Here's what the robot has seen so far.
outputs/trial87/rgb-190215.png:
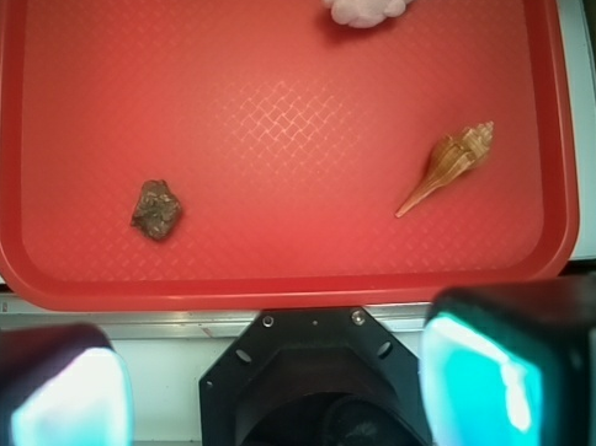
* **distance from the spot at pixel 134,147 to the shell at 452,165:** 8.4 inches
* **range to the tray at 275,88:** 11.1 inches
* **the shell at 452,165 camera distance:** 10.1 inches
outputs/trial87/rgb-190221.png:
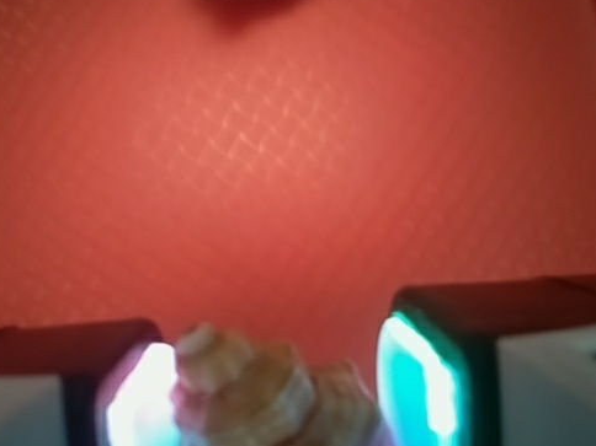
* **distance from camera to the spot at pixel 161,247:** 6.1 inches
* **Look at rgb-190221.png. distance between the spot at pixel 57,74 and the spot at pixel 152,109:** 1.6 inches
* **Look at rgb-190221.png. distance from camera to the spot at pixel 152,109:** 5.9 inches
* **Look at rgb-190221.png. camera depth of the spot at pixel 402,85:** 6.0 inches
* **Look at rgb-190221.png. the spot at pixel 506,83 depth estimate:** 6.1 inches
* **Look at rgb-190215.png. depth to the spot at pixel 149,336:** 10.9 inches
